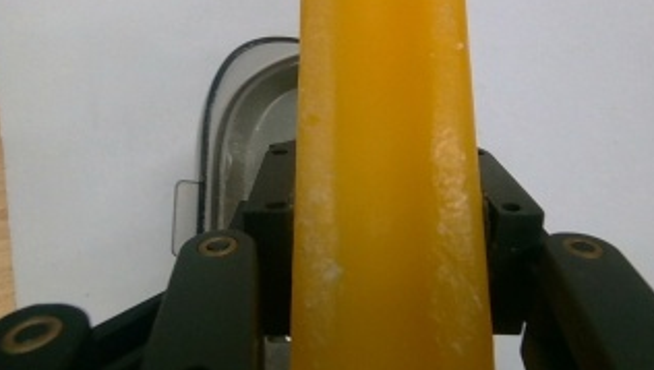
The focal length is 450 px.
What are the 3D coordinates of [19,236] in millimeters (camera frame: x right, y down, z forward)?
(-117, 20, 173)

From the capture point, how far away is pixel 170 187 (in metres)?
0.181

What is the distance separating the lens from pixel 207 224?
143 millimetres

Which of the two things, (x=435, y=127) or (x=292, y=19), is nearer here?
(x=435, y=127)

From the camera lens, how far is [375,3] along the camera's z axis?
8.3 centimetres

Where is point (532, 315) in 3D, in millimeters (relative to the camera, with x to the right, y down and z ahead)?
(37, 23, 79)

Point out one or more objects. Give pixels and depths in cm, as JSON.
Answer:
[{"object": "shallow container", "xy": [243, 125], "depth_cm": 15.5}]

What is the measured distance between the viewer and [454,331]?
6.9 cm

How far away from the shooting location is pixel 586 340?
0.058 m

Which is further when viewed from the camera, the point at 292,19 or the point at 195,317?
the point at 292,19

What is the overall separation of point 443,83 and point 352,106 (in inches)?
0.67

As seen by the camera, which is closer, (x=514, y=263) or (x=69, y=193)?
(x=514, y=263)

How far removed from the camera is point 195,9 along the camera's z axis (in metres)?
0.199

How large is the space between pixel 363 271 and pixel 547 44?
18.7 centimetres

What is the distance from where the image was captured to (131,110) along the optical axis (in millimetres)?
187

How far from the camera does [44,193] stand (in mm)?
177

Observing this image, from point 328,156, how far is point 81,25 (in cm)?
16.8

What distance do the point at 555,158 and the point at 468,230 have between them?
0.146 meters
